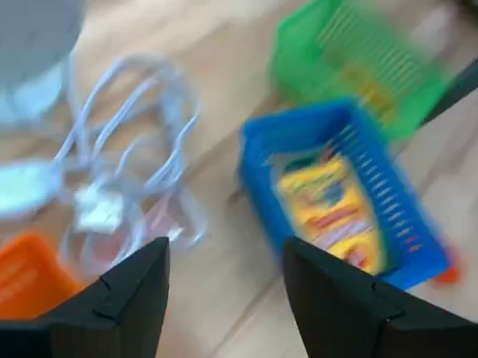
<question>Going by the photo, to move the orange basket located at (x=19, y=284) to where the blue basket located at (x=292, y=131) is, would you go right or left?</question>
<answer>right</answer>
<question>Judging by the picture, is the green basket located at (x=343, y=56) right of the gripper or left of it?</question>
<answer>right</answer>
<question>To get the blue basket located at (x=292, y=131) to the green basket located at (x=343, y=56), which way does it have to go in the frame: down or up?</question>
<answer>up</answer>
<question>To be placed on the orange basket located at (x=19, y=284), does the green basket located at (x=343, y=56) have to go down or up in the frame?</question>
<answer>down</answer>
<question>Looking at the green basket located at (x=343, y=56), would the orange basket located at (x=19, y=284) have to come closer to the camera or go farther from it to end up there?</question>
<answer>farther</answer>
